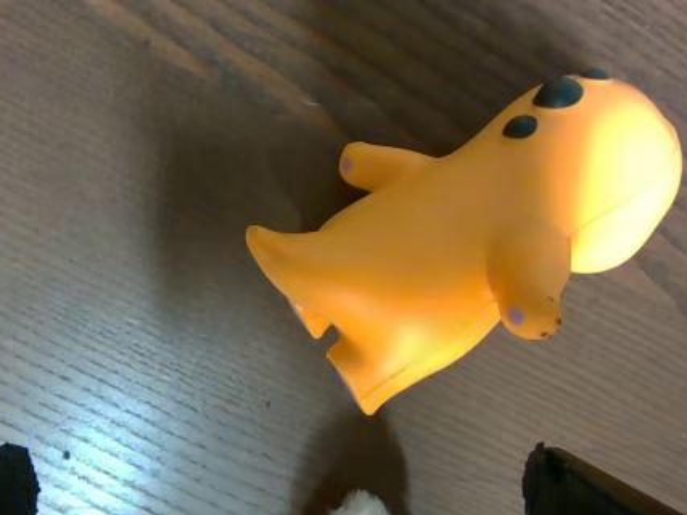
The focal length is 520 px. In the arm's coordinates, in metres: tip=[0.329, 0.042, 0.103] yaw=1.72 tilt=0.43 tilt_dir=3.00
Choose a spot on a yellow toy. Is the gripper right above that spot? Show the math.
Yellow toy: pixel (448, 256)
Spot straight below the gripper: (234, 361)
Offset right in the picture ≈ 0.059 m
Offset up in the picture ≈ 0.042 m
Picture right, in the arm's axes = (cos(yaw), sin(yaw)) = (cos(1.72), sin(1.72)) = (-0.149, 0.989)
Picture up, in the arm's axes = (-sin(yaw), cos(yaw)) = (-0.989, -0.149)
Move = offset right × picture right + offset up × picture up = 0.059 × (-0.149, 0.989) + 0.042 × (-0.989, -0.149) = (-0.050, 0.052) m
New position = tip + move = (0.329, 0.042) + (-0.050, 0.052) = (0.279, 0.094) m
Length of the move = √((-0.050)² + 0.052²) = 0.072 m
Lined up (within 0.02 m)? 0.072 ≥ 0.02, so no
